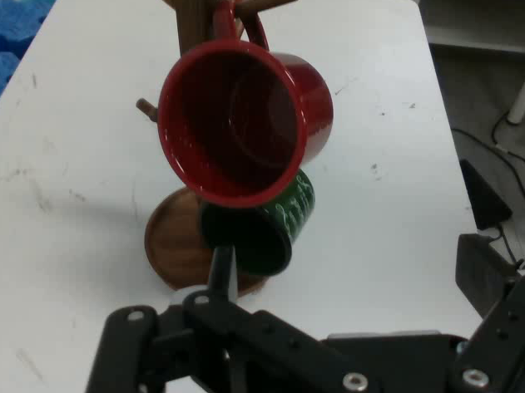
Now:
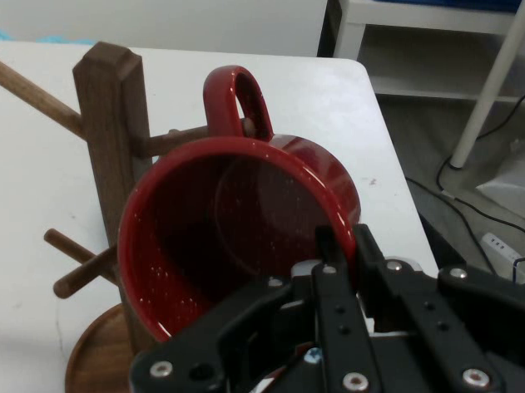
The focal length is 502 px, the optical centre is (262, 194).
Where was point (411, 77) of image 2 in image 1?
[473, 28]
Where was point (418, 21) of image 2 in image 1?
out of view
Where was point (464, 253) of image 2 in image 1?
[511, 206]
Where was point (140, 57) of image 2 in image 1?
out of view
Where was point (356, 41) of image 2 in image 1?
out of view
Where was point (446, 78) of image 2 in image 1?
[509, 31]
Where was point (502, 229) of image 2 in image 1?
out of view
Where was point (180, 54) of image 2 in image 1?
out of view
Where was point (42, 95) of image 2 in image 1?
out of view
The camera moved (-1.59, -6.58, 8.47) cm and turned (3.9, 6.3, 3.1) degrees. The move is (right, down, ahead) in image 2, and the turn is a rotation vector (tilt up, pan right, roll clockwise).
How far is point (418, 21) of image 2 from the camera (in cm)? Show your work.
In image 1: out of view, so can't triangulate
Depth by eye ≈ 125.4 cm
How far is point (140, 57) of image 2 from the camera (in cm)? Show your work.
In image 1: out of view, so can't triangulate
Depth by eye ≈ 20.8 cm
